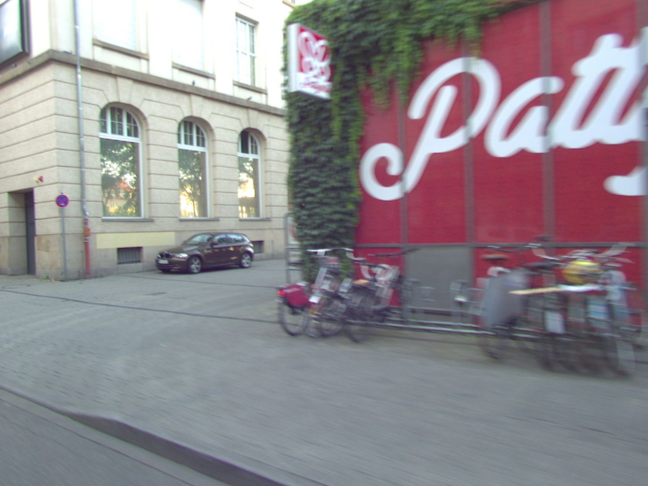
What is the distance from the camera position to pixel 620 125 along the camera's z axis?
640 centimetres

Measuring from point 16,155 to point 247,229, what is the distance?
977cm

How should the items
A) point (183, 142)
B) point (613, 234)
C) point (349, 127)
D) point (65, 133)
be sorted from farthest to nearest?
point (183, 142)
point (65, 133)
point (349, 127)
point (613, 234)

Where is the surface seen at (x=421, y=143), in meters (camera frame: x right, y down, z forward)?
(1.45, -1.47, 7.83)

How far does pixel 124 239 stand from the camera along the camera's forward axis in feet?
57.7

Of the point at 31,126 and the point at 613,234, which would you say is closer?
the point at 613,234

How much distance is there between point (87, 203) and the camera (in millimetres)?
16460

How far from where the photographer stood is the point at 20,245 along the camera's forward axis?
59.8ft

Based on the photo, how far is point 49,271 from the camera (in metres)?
16.0

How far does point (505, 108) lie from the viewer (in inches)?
282

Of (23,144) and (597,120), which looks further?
(23,144)

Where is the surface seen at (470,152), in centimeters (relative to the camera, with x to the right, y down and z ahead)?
(207, -126, 744)

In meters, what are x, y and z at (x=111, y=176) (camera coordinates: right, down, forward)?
(-7.71, -2.36, 17.70)

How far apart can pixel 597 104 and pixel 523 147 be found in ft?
3.07

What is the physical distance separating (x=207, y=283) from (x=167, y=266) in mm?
3369

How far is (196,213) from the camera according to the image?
21078 mm

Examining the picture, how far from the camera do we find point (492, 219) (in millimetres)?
7298

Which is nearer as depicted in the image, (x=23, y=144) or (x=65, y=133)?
(x=65, y=133)

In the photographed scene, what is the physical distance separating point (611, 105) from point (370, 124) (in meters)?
3.31

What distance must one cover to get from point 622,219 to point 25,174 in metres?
17.7

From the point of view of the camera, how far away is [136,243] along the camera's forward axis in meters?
18.0

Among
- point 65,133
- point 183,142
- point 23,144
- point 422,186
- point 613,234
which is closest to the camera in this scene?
point 613,234

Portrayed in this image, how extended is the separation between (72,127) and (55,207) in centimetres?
265
